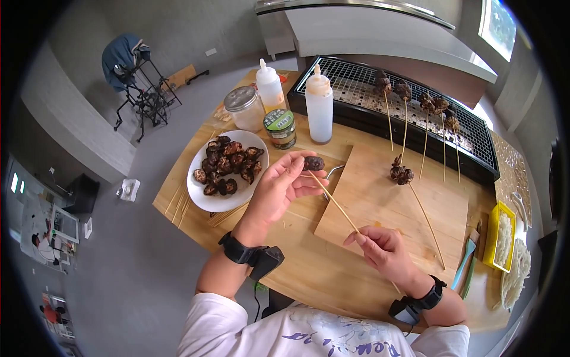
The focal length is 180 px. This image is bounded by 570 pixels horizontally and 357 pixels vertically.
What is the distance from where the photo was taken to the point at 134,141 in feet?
5.748

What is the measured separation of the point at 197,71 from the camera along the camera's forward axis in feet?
6.856

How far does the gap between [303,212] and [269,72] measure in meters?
0.281

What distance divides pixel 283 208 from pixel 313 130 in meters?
0.183

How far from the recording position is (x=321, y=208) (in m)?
0.337

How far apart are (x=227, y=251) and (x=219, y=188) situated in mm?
165

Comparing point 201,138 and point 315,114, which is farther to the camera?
point 201,138

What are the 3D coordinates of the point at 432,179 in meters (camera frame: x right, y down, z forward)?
(0.312, -0.005, 0.295)

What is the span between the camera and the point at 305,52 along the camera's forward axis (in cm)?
47.7

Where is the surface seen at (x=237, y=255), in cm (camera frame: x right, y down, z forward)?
(-7.2, 11.1, 25.5)

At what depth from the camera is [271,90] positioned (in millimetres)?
341

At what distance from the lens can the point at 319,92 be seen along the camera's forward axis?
0.899ft

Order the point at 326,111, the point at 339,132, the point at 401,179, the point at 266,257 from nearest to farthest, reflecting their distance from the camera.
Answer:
1. the point at 266,257
2. the point at 401,179
3. the point at 326,111
4. the point at 339,132

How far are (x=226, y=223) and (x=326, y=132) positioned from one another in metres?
0.279

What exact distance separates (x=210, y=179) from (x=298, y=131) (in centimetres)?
23.7

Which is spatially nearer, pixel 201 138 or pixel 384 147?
pixel 384 147

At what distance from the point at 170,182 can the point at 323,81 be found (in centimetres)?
44.9

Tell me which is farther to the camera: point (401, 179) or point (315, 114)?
point (315, 114)

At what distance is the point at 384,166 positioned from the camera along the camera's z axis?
1.091 feet

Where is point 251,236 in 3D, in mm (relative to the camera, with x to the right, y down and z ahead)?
(-50, 80, 260)

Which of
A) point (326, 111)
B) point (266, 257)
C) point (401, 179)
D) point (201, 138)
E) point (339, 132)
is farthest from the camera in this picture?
point (201, 138)

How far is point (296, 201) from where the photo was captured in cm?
34.7

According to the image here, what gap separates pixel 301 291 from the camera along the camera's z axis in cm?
27.5
